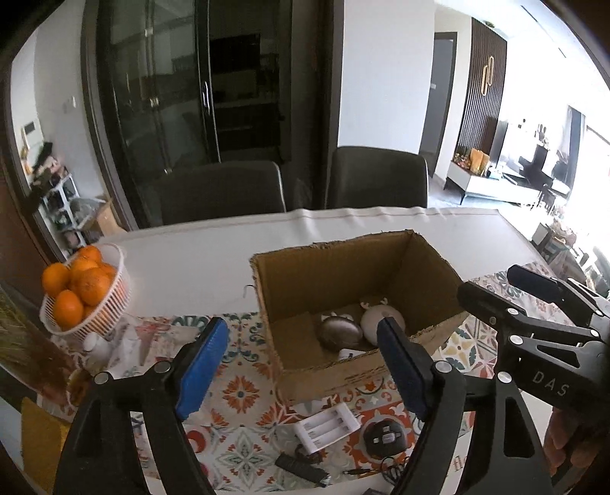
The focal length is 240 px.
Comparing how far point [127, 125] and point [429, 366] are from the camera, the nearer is point [429, 366].
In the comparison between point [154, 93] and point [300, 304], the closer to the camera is point [300, 304].
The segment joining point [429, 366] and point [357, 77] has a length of 140.8 cm.
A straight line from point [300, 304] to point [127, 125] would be 158.9 cm long.
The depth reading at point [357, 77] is 98.4 cm.
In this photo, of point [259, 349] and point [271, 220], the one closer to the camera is point [259, 349].
